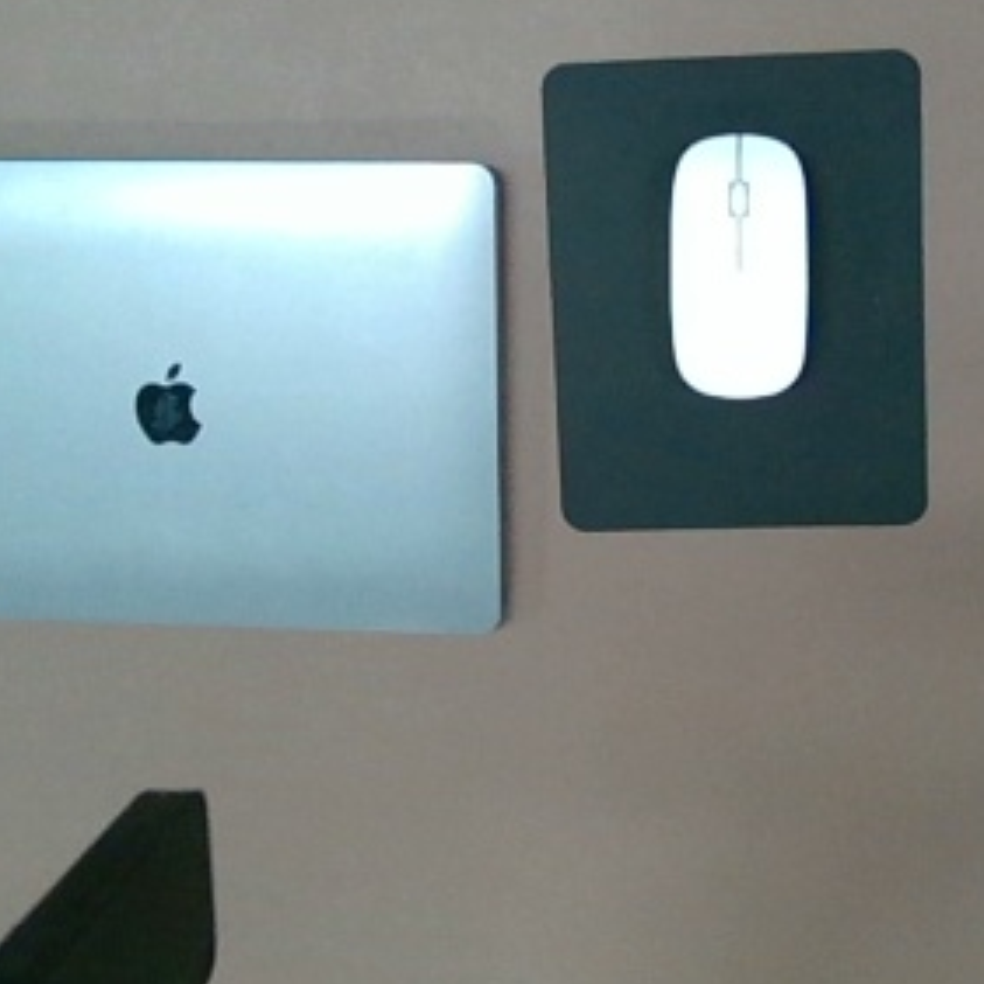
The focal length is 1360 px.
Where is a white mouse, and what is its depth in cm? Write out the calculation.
Location: (740, 183)
Opposite edges: (738, 134), (738, 397)
Span in the image = 397 - 134 = 263 px
Physical span ≈ 11.3 cm
Depth = focal length * physical span / span in the image = 1360 * 11.3 / 263 = 58.4 cm
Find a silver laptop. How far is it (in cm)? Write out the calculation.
Location: (187, 393)
Opposite edges: (166, 162), (166, 621)
Span in the image = 621 - 162 = 459 px
Physical span ≈ 21.0 cm
Depth = focal length * physical span / span in the image = 1360 * 21.0 / 459 = 62.2 cm
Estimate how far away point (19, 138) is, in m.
0.610
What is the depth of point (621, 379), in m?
0.609
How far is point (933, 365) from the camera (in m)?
0.602
